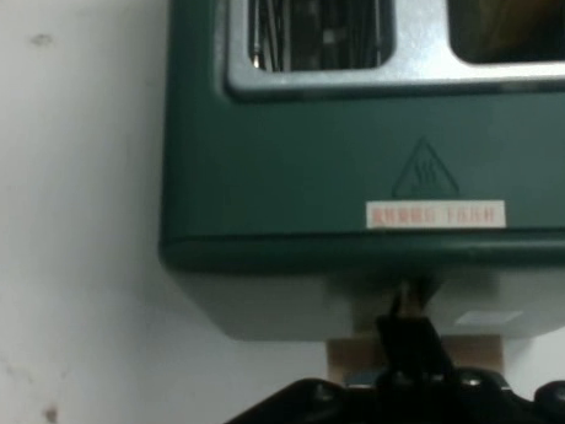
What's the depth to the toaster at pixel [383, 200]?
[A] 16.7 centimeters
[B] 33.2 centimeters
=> A
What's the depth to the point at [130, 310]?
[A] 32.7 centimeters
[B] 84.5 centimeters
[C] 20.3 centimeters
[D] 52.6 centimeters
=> A
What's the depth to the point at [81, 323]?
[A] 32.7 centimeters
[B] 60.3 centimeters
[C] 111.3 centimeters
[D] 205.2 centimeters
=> A
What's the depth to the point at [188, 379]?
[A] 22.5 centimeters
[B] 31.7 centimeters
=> B
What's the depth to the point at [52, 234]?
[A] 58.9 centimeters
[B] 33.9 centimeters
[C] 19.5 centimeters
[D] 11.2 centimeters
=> B
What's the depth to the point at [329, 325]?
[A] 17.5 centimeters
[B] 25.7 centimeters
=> B
